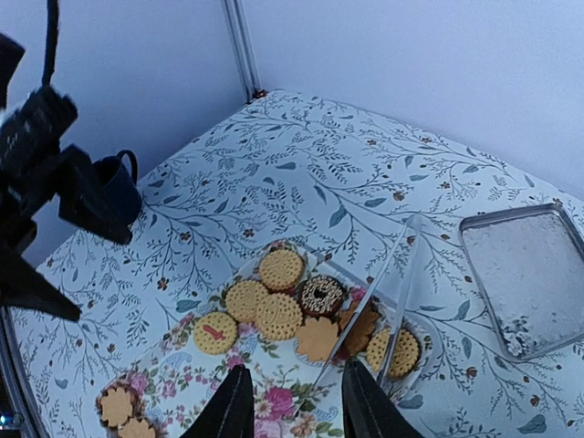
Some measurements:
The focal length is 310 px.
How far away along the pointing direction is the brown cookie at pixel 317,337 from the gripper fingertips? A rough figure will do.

14 centimeters

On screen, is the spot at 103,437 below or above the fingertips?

below

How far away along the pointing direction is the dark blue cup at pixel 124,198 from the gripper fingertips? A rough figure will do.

32 centimeters

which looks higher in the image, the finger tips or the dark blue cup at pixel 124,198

the dark blue cup at pixel 124,198

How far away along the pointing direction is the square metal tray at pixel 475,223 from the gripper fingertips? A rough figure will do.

25 centimeters

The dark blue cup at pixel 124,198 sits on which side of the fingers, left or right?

left

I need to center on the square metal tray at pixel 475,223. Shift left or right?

right

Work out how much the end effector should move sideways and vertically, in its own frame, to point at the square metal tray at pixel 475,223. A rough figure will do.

23 centimeters to the right, 7 centimeters down

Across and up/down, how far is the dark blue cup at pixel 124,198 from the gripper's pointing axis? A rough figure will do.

25 centimeters to the left, 6 centimeters down

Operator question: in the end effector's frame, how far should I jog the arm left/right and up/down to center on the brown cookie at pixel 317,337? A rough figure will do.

2 centimeters to the right, 13 centimeters down

